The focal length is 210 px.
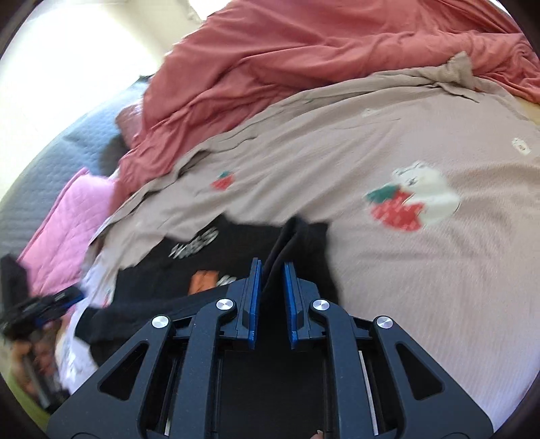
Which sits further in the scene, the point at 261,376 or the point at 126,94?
the point at 126,94

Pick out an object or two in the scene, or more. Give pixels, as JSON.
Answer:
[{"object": "pink quilt", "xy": [71, 215]}]

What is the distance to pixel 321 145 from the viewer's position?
0.29 meters

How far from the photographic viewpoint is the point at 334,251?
181 millimetres

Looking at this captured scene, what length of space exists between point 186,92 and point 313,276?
563mm

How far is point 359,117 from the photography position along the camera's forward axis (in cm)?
29.7

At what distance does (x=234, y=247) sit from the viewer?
0.777 ft

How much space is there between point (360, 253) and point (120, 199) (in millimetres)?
895

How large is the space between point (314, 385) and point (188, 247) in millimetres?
245

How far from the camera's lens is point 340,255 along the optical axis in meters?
0.18

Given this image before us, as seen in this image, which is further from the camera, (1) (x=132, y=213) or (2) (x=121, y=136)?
(2) (x=121, y=136)

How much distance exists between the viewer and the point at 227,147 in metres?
0.45

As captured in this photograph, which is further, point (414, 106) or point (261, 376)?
point (414, 106)

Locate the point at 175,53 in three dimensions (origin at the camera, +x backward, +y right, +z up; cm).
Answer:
(-40.4, -26.2, 45.1)

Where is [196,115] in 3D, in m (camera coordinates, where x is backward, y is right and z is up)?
(-0.479, -0.192, 0.262)

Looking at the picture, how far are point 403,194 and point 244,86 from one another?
1.439 feet

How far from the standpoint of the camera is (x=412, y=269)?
0.13 meters

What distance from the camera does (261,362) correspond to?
0.13 m
